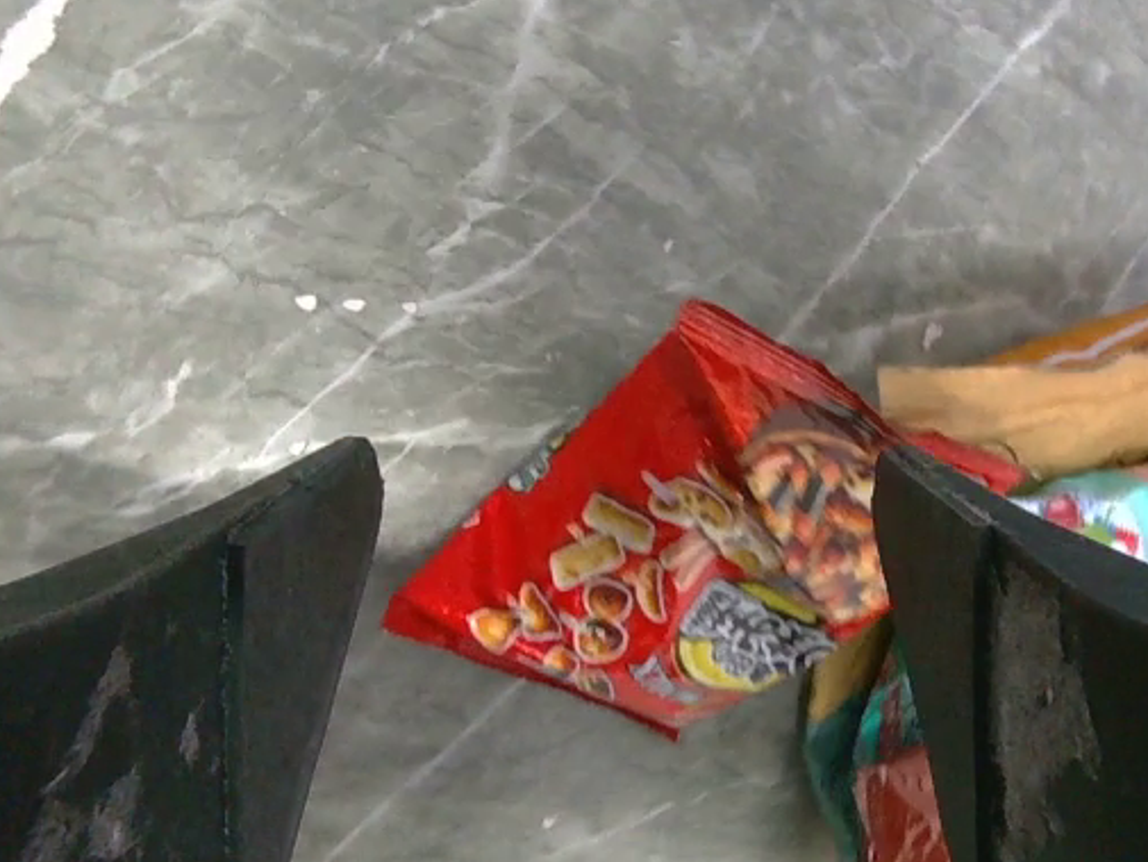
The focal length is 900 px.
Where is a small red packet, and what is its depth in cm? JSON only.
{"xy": [676, 553], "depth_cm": 21.0}
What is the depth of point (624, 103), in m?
0.236
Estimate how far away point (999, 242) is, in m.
0.323
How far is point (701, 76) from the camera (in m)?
0.246
